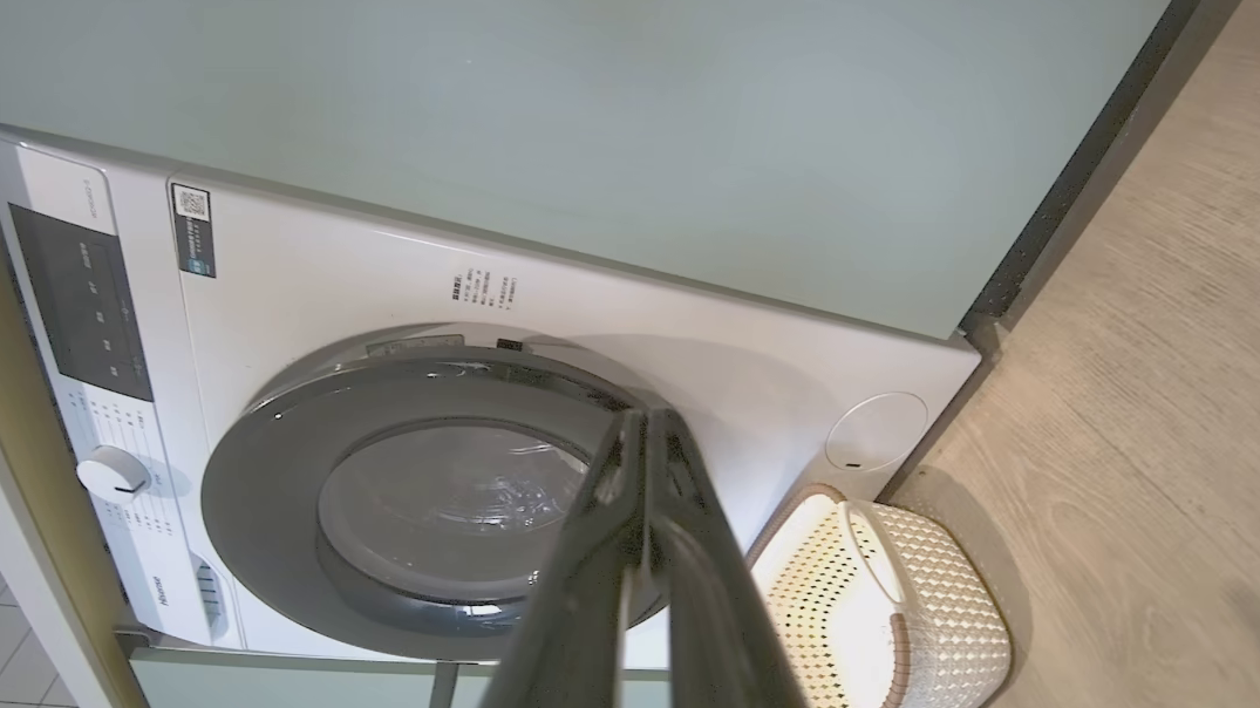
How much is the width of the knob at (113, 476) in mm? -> 48
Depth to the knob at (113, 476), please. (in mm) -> 485
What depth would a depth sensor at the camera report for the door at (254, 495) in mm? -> 513
